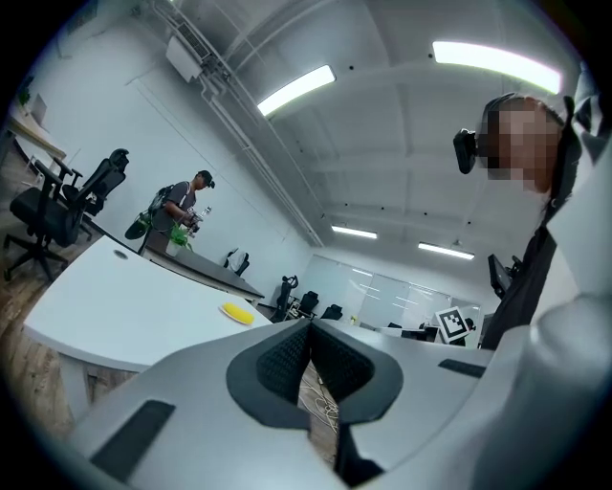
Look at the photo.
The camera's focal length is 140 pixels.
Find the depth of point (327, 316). 365 centimetres
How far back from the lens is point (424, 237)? 342 centimetres
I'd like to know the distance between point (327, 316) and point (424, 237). 346 centimetres
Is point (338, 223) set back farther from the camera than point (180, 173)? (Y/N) Y
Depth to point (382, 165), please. 261 centimetres
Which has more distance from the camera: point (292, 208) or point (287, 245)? Point (287, 245)
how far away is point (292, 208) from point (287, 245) 125 centimetres
